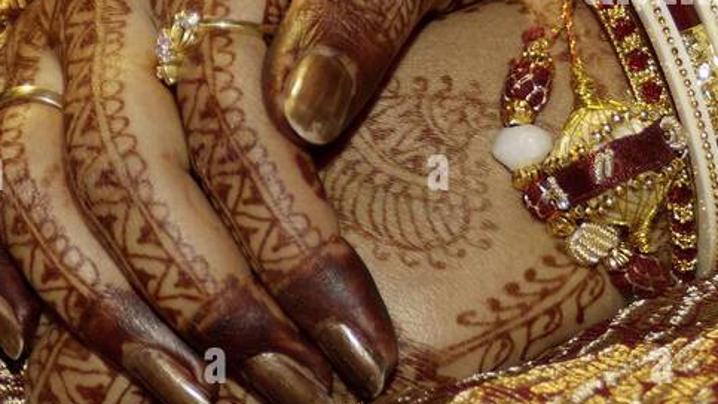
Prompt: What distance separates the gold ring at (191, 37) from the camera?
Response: 38.8 centimeters

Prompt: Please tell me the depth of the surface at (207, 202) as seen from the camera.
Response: 37.7 centimeters

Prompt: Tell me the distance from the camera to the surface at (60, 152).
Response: 39.0 centimeters

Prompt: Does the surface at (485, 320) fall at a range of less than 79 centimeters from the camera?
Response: yes

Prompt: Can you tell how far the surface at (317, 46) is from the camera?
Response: 37.6 centimeters

